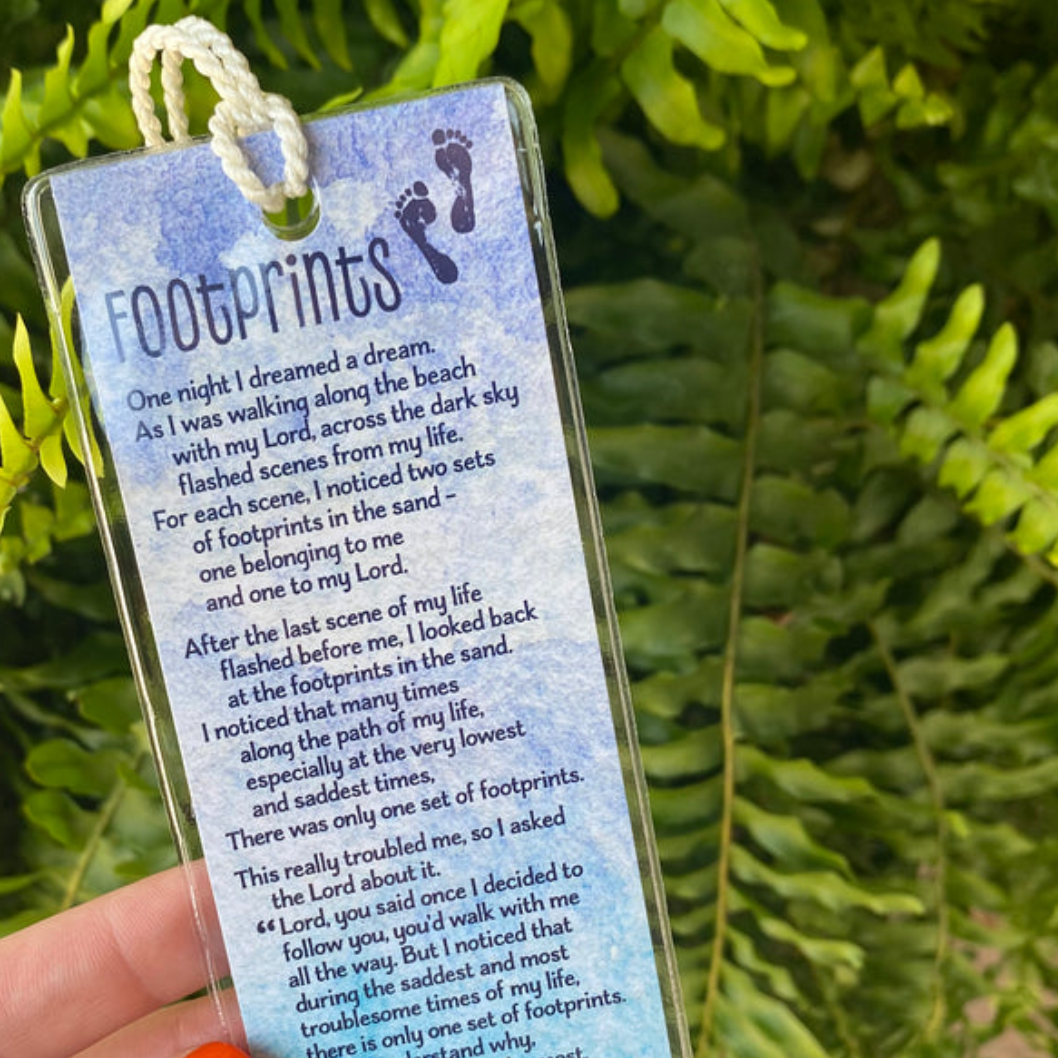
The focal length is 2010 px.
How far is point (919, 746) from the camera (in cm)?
35.2
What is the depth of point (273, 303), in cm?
24.8
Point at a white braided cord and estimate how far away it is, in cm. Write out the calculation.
Location: (227, 111)
Opposite edges: (140, 31), (305, 191)
Size in pixels = √((305 - 140)² + (191 - 31)²) = 230 px
Actual size ≈ 2.8 cm
Depth = focal length · actual size / size in pixels = 2010 · 2.8 / 230 = 24.5 cm
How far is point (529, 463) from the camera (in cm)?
25.3
